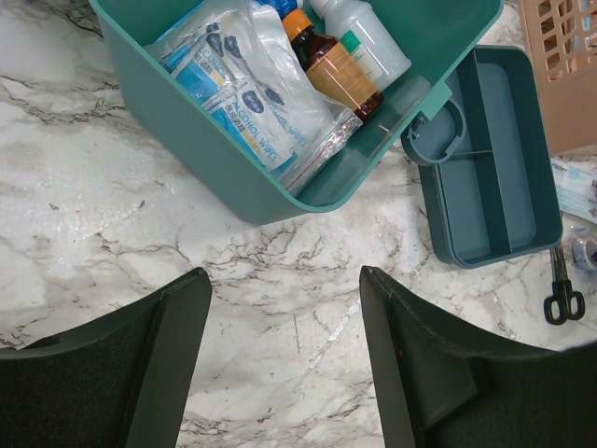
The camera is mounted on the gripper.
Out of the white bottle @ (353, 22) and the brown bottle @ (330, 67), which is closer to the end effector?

I'd say the brown bottle.

